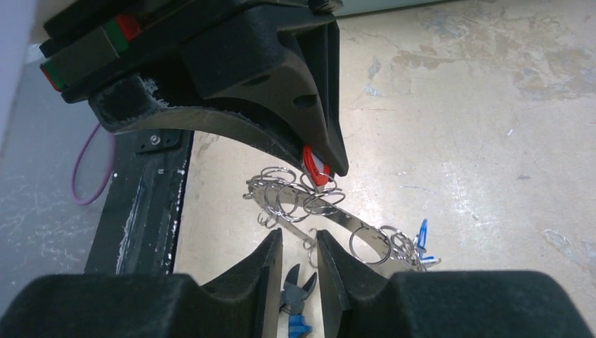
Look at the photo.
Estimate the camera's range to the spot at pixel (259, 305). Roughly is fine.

8 cm.

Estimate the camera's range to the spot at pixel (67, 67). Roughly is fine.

7 cm.

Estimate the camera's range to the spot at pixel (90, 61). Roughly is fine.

7 cm.

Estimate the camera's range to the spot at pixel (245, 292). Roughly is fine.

7 cm.

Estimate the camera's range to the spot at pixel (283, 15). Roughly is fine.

7 cm.

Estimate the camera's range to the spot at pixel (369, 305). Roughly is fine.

4 cm.

